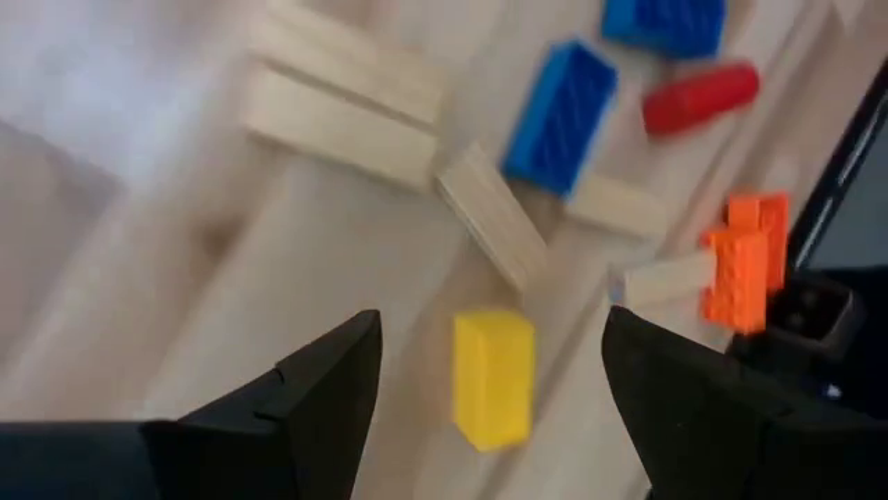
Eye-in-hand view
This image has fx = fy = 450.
> Please, the length of the blue brick @ column 575, row 89?
a) 0.7cm b) 6.5cm c) 1.5cm d) 3.1cm
b
> In this image, is the blue brick @ column 575, row 89 narrower than 5cm?
a) No b) Yes
b
> Estimate the physical length of the yellow block from the picture.
a) 3.2cm b) 6.5cm
b
